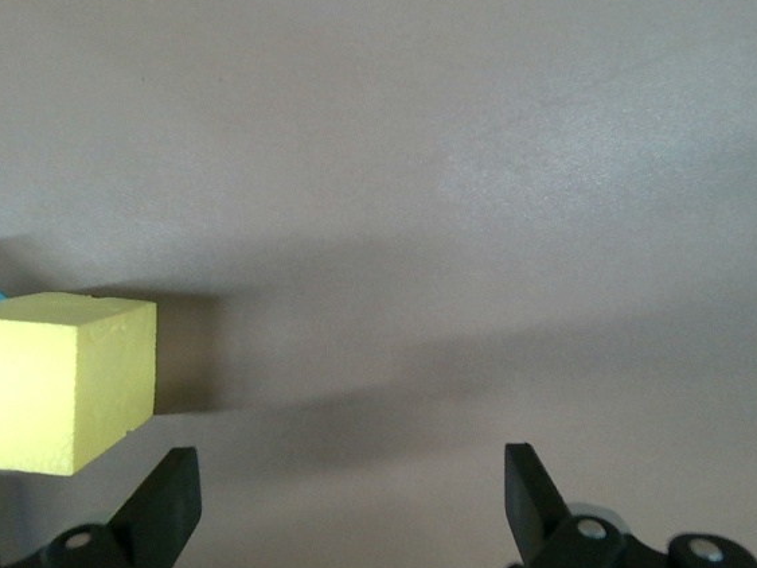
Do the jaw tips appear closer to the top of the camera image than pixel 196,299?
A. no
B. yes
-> A. no
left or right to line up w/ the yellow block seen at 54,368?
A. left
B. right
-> A. left
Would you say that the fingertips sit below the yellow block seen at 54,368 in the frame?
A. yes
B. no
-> A. yes
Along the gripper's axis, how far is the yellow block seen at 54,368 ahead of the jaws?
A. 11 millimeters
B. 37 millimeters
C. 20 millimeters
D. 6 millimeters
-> B. 37 millimeters
